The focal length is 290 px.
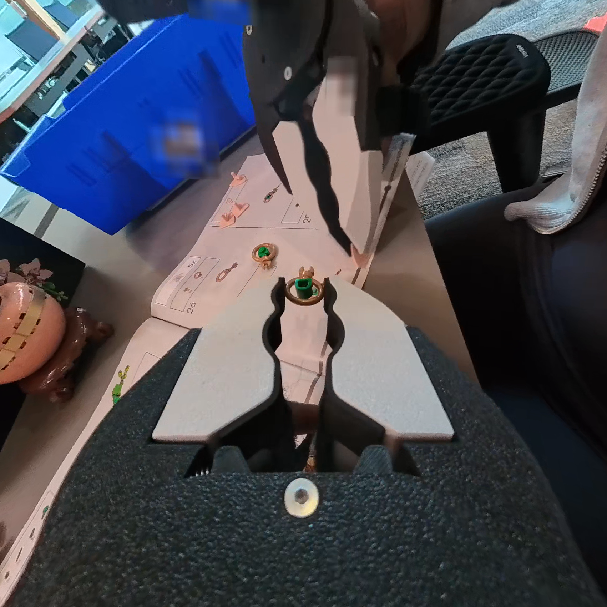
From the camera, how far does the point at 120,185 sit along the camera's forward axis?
302 mm

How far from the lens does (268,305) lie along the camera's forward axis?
0.345 ft

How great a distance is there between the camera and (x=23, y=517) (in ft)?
0.676

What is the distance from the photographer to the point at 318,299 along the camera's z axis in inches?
5.26

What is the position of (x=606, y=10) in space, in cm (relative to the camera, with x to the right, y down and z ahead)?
(115.4, -112.3, 108.4)

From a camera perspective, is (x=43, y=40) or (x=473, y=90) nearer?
(x=473, y=90)

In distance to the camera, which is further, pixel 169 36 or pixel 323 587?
pixel 169 36

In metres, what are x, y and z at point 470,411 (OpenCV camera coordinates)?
(0.039, 0.025, 0.068)

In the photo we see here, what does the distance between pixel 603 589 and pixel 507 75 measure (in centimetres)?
38.5

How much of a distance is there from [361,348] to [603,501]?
21.8 centimetres

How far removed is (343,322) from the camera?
0.316 feet

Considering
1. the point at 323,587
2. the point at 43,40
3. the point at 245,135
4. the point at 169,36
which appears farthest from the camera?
the point at 43,40

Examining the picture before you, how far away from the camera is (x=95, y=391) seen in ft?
0.778

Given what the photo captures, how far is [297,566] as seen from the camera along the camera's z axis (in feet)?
0.141

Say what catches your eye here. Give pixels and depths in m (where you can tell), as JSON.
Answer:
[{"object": "tabletop", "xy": [115, 289], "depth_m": 0.302}, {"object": "box", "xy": [4, 319], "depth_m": 0.203}, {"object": "bin", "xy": [137, 119]}, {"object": "instruction booklet", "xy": [256, 244], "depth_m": 0.237}, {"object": "gold ring", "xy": [301, 291]}]

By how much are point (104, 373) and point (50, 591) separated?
9.45 inches

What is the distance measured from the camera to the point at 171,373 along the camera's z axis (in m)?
0.079

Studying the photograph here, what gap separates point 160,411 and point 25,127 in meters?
3.137
